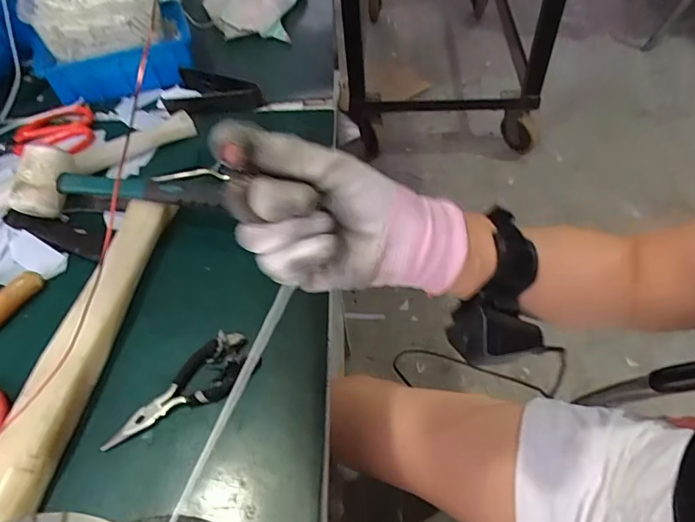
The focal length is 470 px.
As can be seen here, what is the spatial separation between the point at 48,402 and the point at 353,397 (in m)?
0.316

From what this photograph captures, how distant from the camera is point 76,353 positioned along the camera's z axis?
381 mm

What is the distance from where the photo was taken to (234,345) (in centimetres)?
40.7

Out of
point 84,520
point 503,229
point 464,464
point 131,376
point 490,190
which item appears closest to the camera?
point 84,520

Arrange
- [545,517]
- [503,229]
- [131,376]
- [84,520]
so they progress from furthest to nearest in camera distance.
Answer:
[545,517], [131,376], [503,229], [84,520]

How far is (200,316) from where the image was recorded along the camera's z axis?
1.443 feet

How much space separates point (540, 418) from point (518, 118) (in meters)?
1.258

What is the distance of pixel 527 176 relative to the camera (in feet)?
5.273

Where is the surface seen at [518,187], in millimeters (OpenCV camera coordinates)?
(592, -255, 1613)

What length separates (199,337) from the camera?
0.430m

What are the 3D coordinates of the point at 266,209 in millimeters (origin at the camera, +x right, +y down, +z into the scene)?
(-41, -27, 239)

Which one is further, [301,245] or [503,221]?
[503,221]

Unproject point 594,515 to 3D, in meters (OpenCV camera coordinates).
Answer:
(0.231, 0.237, 0.444)

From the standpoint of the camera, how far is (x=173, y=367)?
1.371 feet

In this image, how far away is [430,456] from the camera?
1.725 ft

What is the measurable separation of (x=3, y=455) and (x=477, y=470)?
428mm

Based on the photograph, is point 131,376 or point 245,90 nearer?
point 131,376

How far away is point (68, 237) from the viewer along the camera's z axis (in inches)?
19.13

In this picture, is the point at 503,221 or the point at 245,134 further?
the point at 503,221

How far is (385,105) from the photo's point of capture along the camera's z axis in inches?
57.35

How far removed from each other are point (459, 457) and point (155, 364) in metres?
0.330

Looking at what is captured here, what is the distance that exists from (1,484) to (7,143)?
417 millimetres

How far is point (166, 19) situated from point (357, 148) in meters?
1.118
